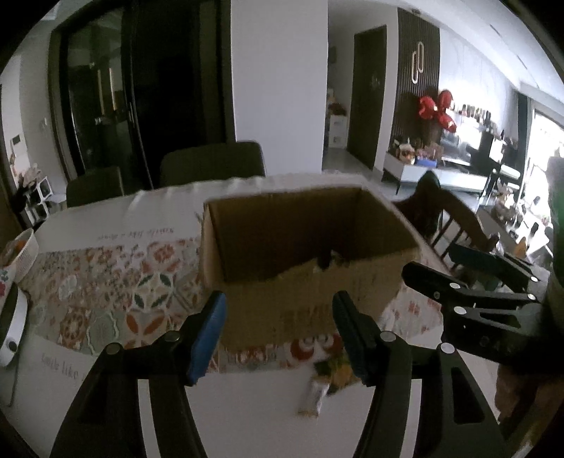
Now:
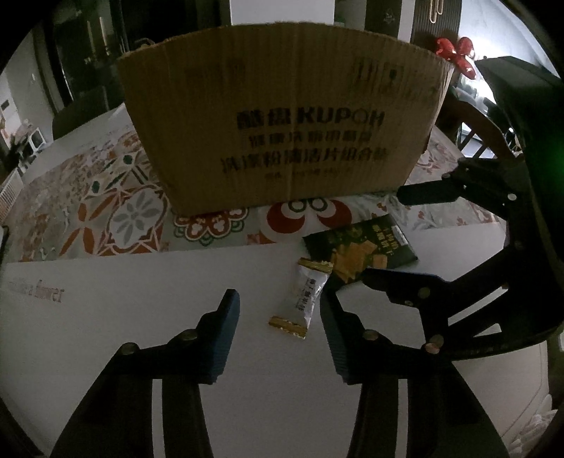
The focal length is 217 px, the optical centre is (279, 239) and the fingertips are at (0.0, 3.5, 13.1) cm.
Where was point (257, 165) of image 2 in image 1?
[287, 329]
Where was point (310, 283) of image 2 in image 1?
[319, 391]
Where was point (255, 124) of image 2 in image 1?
[289, 315]
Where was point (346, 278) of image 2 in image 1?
[339, 386]
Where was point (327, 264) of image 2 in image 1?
[328, 378]
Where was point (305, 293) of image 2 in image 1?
[316, 397]
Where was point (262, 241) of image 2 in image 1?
[289, 366]
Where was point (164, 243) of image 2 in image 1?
[222, 366]
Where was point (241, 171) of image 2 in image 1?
[277, 331]
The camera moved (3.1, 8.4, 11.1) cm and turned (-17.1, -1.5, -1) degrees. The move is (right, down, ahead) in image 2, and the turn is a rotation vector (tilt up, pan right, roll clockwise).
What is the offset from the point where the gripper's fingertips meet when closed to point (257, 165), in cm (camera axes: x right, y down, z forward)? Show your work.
In image 1: (287, 329)
Lens distortion: too large to triangulate
Depth ≈ 14.9 cm
Right of the camera ≈ -1.6 cm
Down from the camera ≈ -5.3 cm
Offset = (right, down, depth) - fingertips = (-1.6, -5.3, 14.9) - (0.0, 3.5, 13.1) = (-1.6, -8.8, 1.8) cm
Would the fingertips close on that exact spot? no
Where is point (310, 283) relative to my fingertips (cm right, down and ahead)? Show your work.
In image 1: (319, 391)
Lens distortion: too large to triangulate
Depth ≈ 14.4 cm
Right of the camera = (x - centre x) * depth / focal length = (310 - 279) * 14.4 / 217 = 2.1 cm
Down from the camera = (y - centre y) * depth / focal length = (283 - 239) * 14.4 / 217 = 2.9 cm
Offset = (right, down, depth) - fingertips = (2.1, 2.9, 14.4) - (0.0, 3.5, 13.1) = (2.1, -0.6, 1.3) cm
Would the fingertips close on that exact spot? maybe
